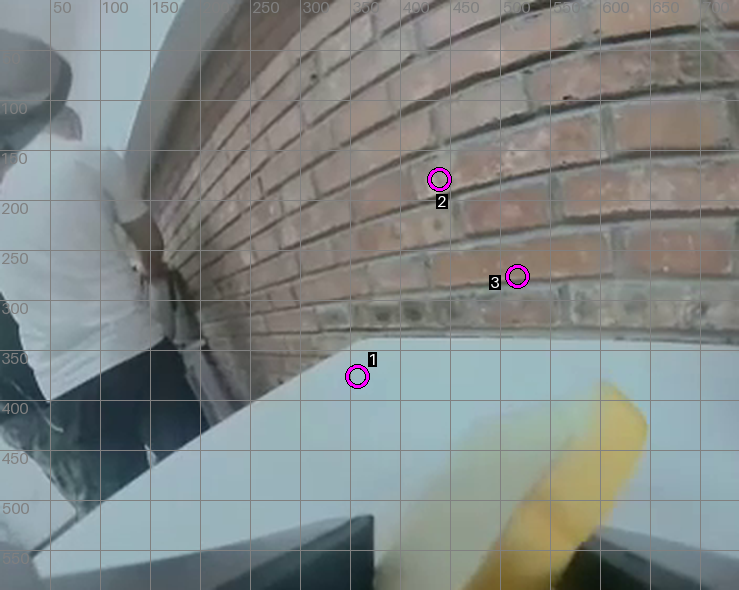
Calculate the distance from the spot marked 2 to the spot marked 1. 25.9 cm
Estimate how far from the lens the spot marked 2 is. 38.0 cm
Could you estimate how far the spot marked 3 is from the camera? 33.9 cm
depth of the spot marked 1 39.4 cm
